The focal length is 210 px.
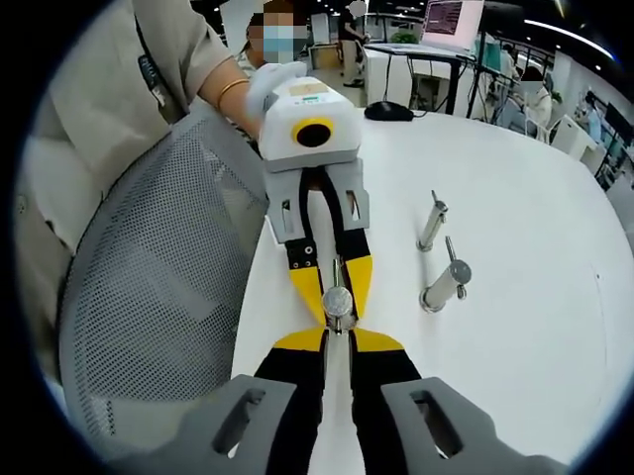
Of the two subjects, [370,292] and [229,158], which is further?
[229,158]

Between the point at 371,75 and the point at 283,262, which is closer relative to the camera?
the point at 283,262

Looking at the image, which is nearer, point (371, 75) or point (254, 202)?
point (254, 202)

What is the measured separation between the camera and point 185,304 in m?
0.184

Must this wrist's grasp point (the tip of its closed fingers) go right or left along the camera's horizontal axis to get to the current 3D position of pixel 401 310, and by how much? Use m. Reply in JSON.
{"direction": "right", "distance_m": 0.061}

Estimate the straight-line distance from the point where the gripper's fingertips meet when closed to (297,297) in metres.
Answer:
0.077

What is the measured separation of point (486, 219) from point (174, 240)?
0.379 meters

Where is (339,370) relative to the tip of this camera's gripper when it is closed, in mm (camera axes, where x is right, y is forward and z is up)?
(3, 25, -50)

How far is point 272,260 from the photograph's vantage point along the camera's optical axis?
0.220m

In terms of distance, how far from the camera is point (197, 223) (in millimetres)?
205

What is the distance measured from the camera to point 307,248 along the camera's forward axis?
0.150m

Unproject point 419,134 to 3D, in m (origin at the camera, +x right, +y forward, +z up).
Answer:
(0.176, 0.351, 0.207)

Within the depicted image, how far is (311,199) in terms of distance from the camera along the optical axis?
0.880 feet

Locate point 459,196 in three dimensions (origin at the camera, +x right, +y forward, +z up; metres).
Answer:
(0.179, 0.249, 0.058)

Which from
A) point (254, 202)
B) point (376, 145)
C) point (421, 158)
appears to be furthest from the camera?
point (376, 145)

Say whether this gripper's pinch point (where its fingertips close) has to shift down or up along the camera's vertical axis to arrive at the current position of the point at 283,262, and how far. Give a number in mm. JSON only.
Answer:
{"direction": "up", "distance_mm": 36}

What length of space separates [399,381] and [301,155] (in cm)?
15.0

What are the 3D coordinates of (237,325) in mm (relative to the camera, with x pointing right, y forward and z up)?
(-122, 237, -114)

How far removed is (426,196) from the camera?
0.253 m

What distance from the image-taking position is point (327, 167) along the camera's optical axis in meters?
0.165

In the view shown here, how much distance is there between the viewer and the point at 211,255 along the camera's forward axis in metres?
0.219

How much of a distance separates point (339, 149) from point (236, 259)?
0.612 feet

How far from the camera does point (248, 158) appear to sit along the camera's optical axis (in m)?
0.267

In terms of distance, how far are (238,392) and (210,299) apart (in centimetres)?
19.8

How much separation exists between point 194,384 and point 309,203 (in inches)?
10.76

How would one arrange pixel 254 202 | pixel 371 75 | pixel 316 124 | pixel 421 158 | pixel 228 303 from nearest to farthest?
pixel 316 124
pixel 228 303
pixel 254 202
pixel 421 158
pixel 371 75

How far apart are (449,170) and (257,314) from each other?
1.086 feet
